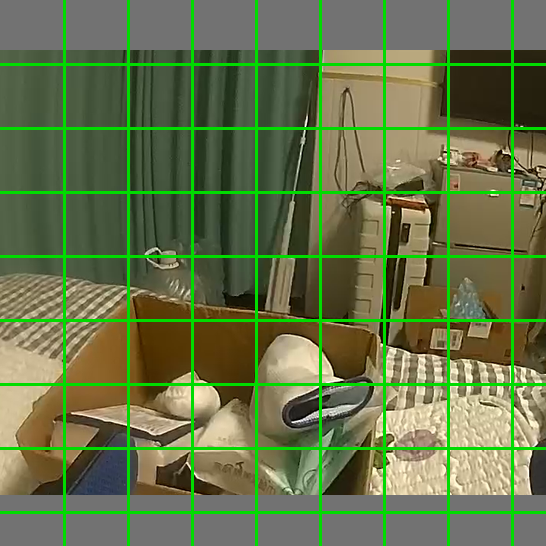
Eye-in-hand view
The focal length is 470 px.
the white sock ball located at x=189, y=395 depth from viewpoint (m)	0.4
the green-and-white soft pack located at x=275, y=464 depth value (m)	0.3
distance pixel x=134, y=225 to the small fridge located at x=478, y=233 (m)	1.7
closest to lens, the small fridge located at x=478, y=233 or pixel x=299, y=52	small fridge located at x=478, y=233
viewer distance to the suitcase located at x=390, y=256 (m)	1.8
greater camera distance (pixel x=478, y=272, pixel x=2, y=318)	pixel x=478, y=272
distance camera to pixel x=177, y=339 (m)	0.4
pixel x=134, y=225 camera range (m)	2.4
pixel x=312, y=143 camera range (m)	2.1
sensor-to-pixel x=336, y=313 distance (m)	2.3
